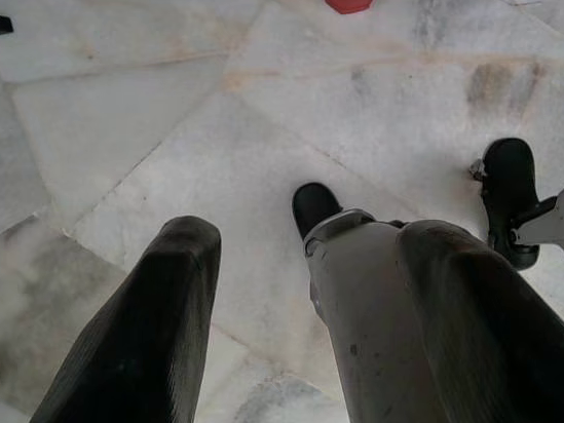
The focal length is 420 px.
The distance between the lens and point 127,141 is 62.0 centimeters.
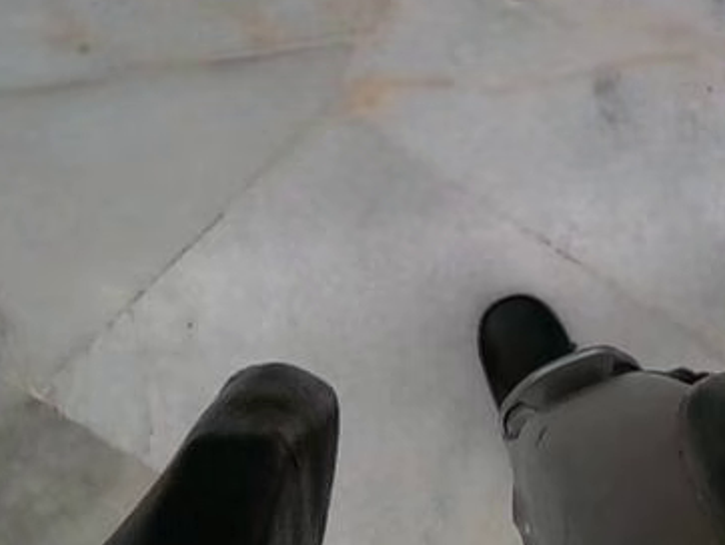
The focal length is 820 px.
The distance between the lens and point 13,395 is 66.6 centimeters.
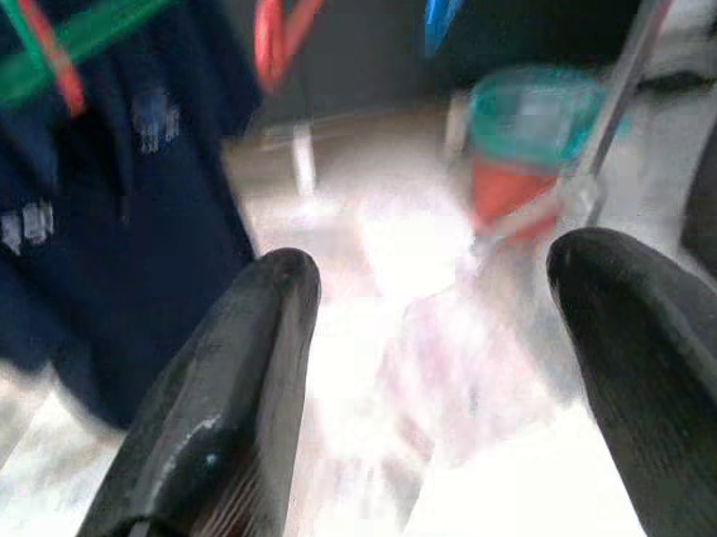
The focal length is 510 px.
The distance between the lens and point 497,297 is 103.2 centimeters.
